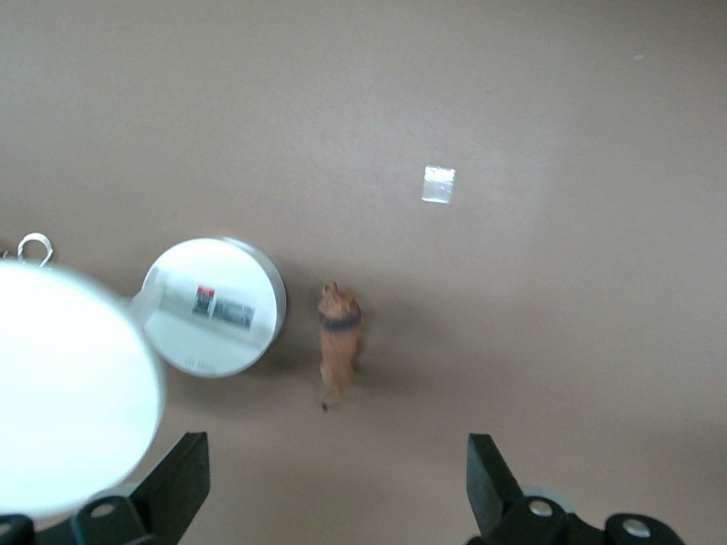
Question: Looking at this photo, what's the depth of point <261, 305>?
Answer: About 14.7 in from the camera.

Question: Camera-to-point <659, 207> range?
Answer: That's 15.0 in.

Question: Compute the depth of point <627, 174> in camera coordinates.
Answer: That's 14.9 in.

